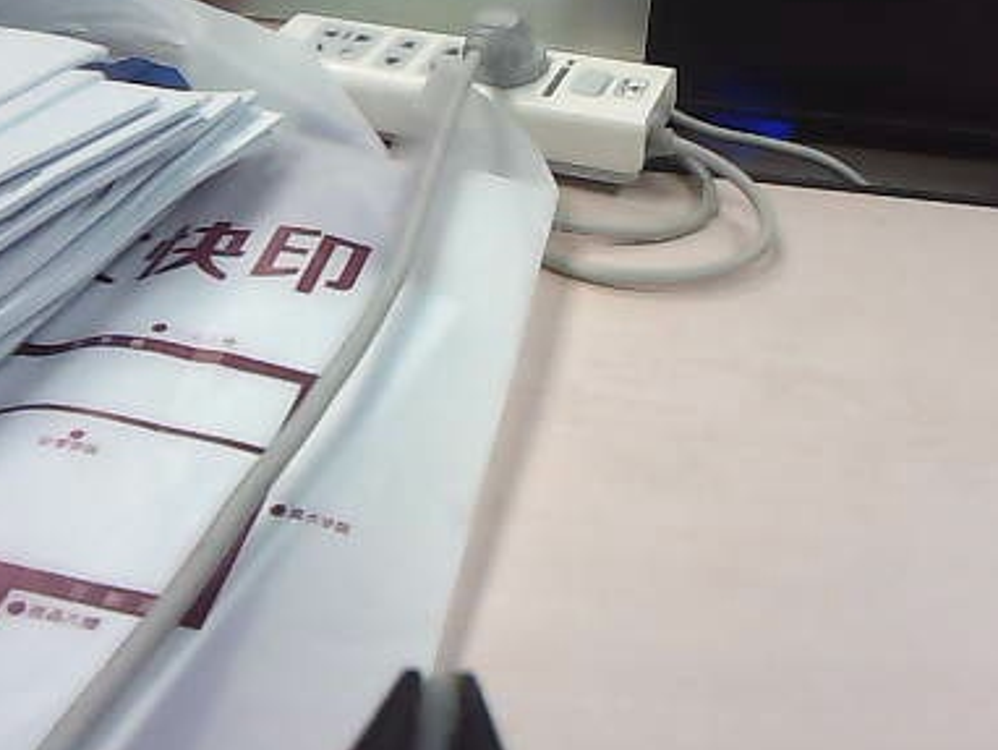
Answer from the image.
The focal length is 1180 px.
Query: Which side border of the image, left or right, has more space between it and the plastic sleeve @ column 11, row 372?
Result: Right.
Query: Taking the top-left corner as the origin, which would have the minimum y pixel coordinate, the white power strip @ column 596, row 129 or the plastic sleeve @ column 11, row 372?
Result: The white power strip.
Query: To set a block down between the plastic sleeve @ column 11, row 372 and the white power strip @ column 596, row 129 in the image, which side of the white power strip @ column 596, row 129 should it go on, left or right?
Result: Left.
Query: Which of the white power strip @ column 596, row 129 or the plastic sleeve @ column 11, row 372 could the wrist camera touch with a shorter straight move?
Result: The plastic sleeve.
